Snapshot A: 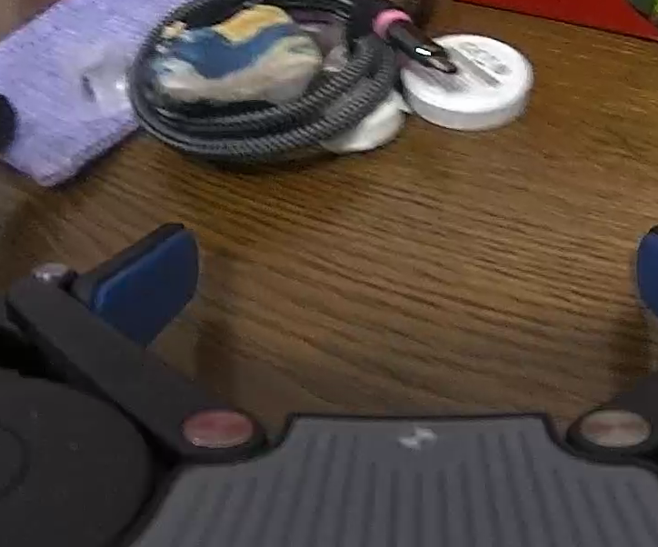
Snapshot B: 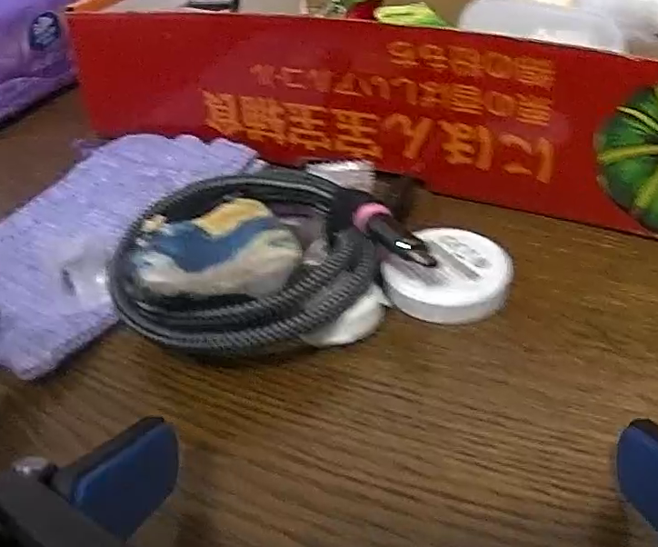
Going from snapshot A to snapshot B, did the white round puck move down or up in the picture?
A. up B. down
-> B
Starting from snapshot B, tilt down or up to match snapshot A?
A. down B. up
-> A
